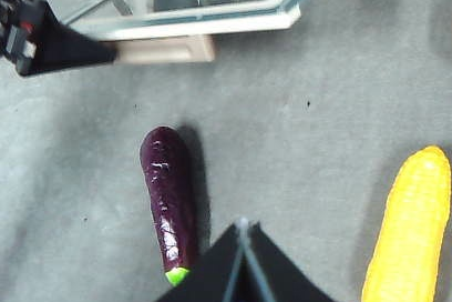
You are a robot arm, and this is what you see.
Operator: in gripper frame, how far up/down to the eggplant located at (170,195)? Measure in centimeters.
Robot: down: 14.1
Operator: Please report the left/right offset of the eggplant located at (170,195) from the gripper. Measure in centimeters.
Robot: left: 7.1
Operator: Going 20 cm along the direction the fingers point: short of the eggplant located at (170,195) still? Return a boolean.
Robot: true
